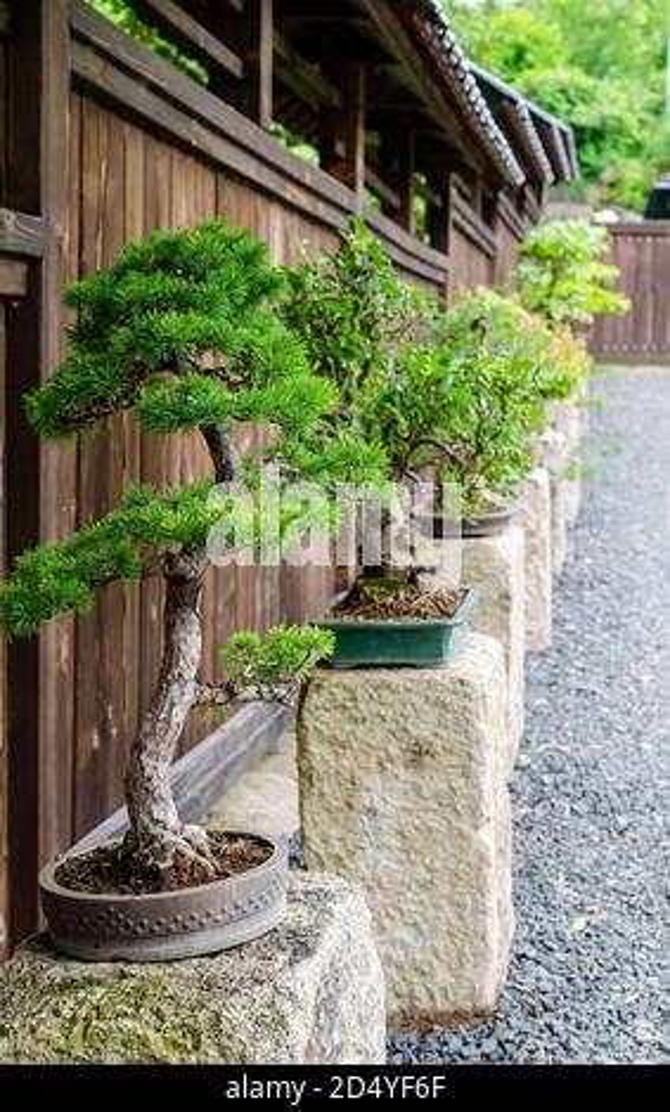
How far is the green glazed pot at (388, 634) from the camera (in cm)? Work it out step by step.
Edges: (317, 625), (479, 593)
Real span: about 37.1 cm
Span in the image = sqrt((479 - 317)^2 + (625 - 593)^2) = 165 px
Focal length: about 1480 px
Distance from the camera = focal length * real span / span in the image = 1480 * 37.1 / 165 = 332.8 cm
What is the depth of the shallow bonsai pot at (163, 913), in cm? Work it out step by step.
Edges: (43, 911), (286, 891)
Real span: about 34.1 cm
Span in the image = sqrt((286 - 43)^2 + (911 - 891)^2) = 244 px
Distance from the camera = focal length * real span / span in the image = 1480 * 34.1 / 244 = 206.8 cm
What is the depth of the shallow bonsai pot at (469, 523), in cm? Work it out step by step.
Edges: (433, 531), (511, 519)
Real span: about 30.0 cm
Span in the image = sqrt((511 - 433)^2 + (531 - 519)^2) = 79 px
Distance from the camera = focal length * real span / span in the image = 1480 * 30.0 / 79 = 562.0 cm
